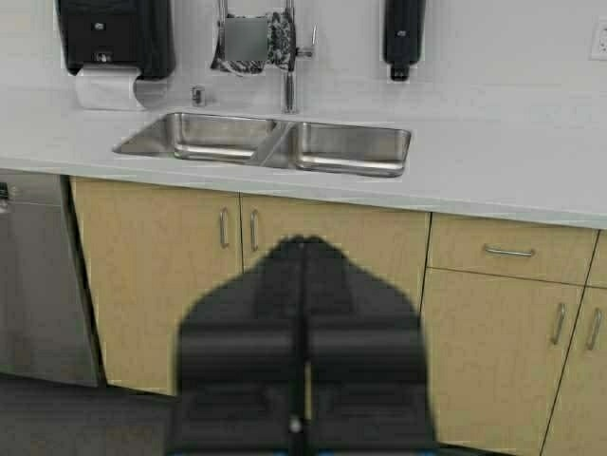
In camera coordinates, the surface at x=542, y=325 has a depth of 1.32 m.
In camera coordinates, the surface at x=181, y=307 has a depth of 1.52 m.
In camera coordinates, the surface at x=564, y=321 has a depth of 1.30 m.
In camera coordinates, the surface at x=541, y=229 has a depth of 1.22 m.
